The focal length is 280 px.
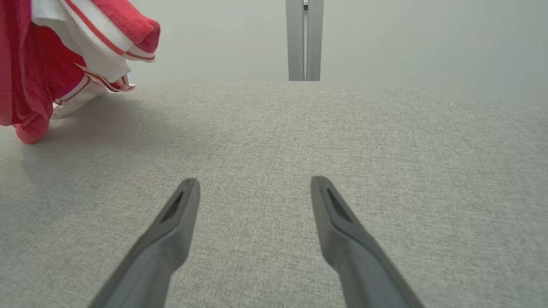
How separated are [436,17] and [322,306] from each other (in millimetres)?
609

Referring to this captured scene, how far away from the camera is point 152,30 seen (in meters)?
0.175

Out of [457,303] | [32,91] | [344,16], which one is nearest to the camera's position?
[457,303]

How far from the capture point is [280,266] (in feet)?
0.513

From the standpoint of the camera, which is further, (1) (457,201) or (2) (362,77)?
(2) (362,77)

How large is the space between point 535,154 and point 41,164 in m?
0.429

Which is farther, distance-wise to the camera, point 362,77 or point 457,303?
point 362,77

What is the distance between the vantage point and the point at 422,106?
0.294 meters

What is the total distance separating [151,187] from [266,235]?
0.104m

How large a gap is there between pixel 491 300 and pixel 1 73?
0.361m

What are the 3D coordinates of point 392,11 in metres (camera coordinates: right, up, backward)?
(0.230, 0.277, -0.570)

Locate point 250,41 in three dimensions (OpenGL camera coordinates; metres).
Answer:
(-0.057, 0.264, -0.662)

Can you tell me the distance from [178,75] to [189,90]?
0.431 m

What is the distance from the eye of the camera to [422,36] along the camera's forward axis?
1.918ft

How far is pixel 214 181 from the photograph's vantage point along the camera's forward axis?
0.696ft

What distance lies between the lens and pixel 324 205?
0.092 m

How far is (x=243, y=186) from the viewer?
20.6 centimetres

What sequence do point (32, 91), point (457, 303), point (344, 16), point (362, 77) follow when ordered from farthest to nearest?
point (362, 77) → point (344, 16) → point (32, 91) → point (457, 303)

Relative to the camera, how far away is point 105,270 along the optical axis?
0.158 m

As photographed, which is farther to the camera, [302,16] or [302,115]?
[302,16]

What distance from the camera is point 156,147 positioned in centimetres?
25.7

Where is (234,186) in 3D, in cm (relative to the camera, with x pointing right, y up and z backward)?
(-3.0, -2.5, -20.7)

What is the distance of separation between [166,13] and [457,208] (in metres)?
0.715
